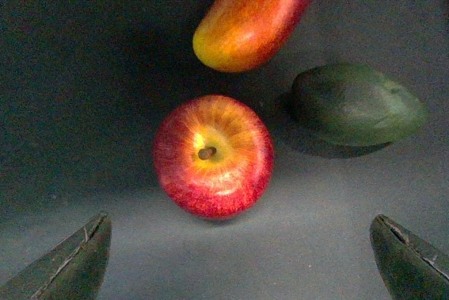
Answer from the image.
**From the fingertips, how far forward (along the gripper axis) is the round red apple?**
Roughly 8.2 centimetres ahead of the tips.

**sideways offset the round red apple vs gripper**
Around 0.9 centimetres to the left.

